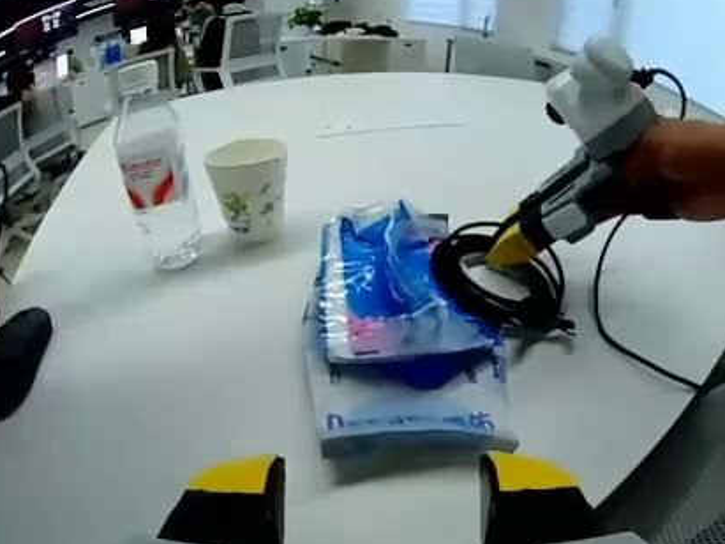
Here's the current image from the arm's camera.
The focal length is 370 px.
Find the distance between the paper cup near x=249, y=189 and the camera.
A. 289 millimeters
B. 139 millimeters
A
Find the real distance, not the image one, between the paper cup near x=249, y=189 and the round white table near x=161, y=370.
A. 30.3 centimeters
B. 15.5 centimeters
B
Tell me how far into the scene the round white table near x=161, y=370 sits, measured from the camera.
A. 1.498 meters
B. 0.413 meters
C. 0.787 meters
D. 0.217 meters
D
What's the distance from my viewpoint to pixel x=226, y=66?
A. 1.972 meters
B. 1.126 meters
A
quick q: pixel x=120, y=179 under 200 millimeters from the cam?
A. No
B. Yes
A
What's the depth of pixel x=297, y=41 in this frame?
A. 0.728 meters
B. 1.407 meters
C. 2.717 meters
C
